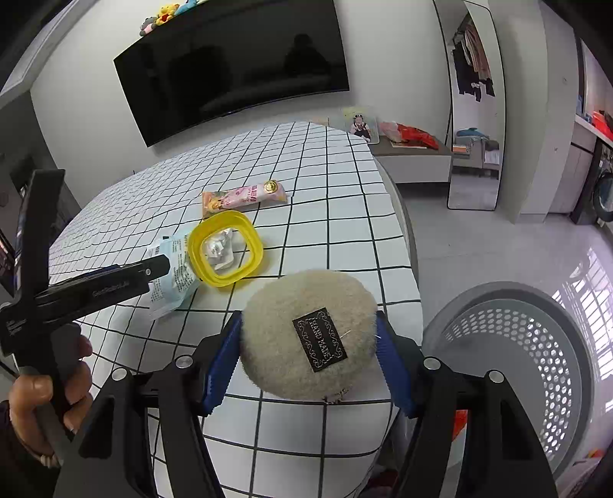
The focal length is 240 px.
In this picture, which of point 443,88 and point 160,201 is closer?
point 160,201

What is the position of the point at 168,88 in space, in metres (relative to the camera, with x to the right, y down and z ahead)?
(-0.861, -1.065, 0.964)

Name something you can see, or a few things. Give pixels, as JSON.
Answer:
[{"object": "basket", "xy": [510, 303]}]

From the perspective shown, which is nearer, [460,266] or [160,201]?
[160,201]

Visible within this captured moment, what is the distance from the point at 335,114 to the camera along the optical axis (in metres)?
1.186

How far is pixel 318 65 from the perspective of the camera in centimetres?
93.2

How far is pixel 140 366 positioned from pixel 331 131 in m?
0.556

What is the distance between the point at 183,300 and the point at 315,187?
0.732ft

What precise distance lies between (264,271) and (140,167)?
194.2 cm

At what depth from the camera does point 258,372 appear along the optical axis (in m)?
0.096

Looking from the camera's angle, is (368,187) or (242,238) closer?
(242,238)

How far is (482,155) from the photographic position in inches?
41.18

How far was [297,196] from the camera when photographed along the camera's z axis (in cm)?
31.1

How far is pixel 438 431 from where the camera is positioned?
0.144ft

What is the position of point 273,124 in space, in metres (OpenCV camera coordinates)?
(-0.208, -0.832, 1.250)

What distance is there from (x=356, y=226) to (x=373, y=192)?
0.070 metres

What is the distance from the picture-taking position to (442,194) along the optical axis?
1400 millimetres

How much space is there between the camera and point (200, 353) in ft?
0.260
